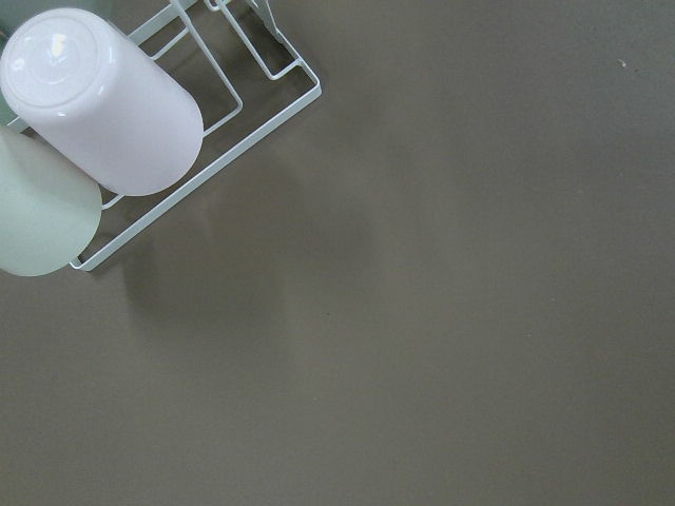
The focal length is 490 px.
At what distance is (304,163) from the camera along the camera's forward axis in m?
0.370

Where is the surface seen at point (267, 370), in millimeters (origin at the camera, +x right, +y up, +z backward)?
(-50, -82, -349)

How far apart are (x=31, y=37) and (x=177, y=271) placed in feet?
0.609

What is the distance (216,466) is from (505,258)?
0.820 feet

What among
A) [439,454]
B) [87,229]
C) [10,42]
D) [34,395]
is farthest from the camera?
[34,395]

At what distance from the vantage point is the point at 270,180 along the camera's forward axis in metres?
0.370

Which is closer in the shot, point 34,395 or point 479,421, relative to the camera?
point 479,421

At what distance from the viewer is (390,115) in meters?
0.371

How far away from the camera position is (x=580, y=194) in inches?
13.84

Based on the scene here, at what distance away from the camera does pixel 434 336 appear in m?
0.344

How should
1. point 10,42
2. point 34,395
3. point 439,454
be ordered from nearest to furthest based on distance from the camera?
point 10,42 < point 439,454 < point 34,395

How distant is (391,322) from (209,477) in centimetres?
16.7

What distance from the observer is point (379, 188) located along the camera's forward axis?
0.363 metres

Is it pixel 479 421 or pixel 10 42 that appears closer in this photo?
pixel 10 42

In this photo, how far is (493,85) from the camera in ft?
1.209

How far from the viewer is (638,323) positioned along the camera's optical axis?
0.336 m

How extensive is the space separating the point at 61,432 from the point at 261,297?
0.569 ft

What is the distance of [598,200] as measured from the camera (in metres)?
0.350

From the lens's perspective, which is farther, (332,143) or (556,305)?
(332,143)

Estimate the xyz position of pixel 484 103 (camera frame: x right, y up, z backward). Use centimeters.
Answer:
(11.0, 11.4, -36.7)

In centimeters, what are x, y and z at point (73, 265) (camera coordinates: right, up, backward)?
(-19.4, -0.7, -36.0)

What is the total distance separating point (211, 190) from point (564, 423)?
0.300 m

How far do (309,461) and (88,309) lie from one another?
0.197 m
